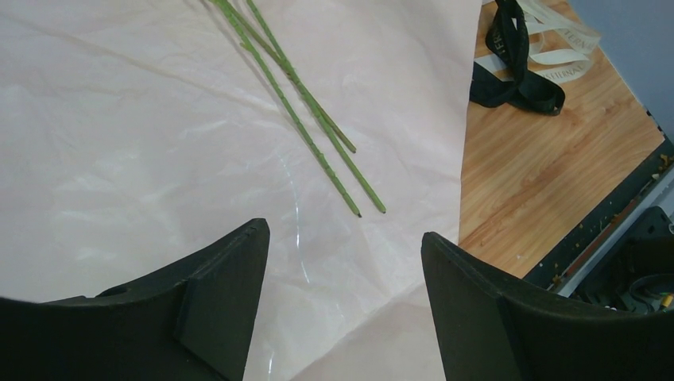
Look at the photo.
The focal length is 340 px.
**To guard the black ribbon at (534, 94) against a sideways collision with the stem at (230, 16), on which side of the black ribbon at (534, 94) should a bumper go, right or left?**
left

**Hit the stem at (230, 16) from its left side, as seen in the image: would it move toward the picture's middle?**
yes

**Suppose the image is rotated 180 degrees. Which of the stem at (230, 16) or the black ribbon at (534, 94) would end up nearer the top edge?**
the black ribbon

